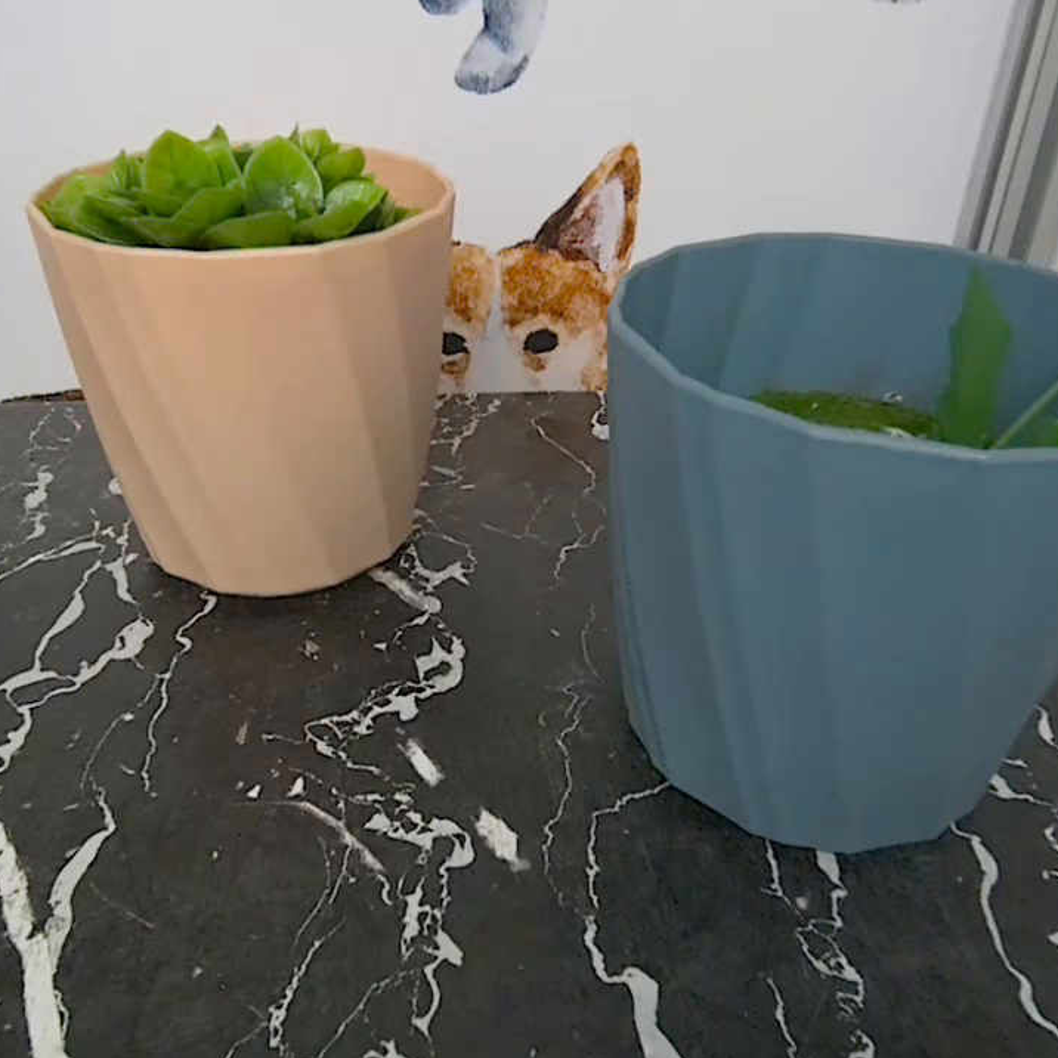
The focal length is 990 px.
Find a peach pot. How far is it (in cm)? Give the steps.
Pixel: (256, 361)
Endpoints: (92, 410), (438, 355)
Apparent size = √((438 − 92)² + (410 − 355)²) = 350 px
True size ≈ 11.3 cm
Depth = focal length × true size ÷ apparent size = 990 × 11.3 ÷ 350 = 32.0 cm
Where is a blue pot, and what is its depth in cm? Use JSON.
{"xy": [866, 588], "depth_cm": 21.3}
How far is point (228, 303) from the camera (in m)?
0.29
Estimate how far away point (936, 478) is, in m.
0.20
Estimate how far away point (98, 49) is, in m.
0.45
